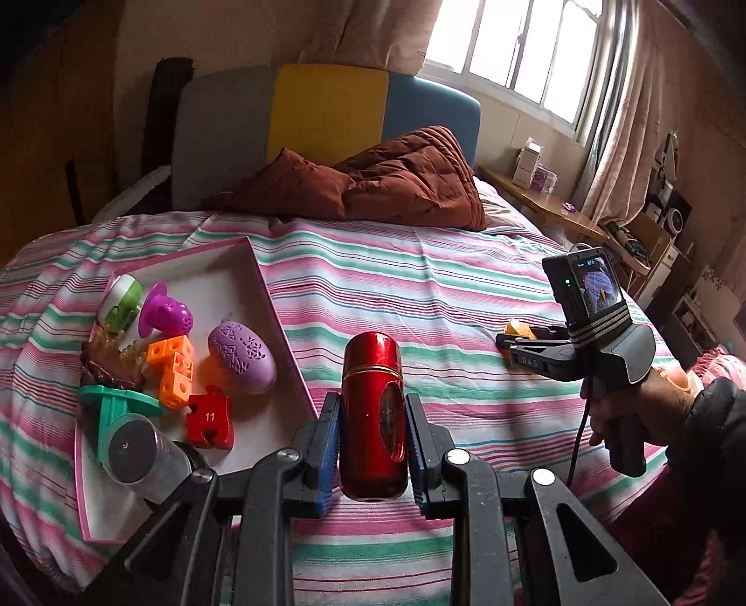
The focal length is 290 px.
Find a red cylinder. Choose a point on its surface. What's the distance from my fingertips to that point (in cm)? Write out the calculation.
Where the fingertips would meet: at (370, 400), depth ≈ 13.1 cm
Red cylinder: at (371, 415), depth ≈ 10.0 cm
Ahead = object depth - fingertip depth = 10.0 - 13.1 = -3.1 cm
Right of the fingertips ≈ 0.1 cm
Down from the fingertips ≈ -0.2 cm
Distance = √(ahead² + right² + down²) = √((-3.1)² + 0.1² + (-0.2)²) = 3.1 cm
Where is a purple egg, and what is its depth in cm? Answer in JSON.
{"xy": [234, 344], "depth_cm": 19.9}
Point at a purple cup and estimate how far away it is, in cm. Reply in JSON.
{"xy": [164, 314], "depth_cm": 20.1}
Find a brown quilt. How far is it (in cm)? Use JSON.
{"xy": [410, 179], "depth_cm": 47.2}
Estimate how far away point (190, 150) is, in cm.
70.5
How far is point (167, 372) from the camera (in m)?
0.18
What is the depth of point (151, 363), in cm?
18.1
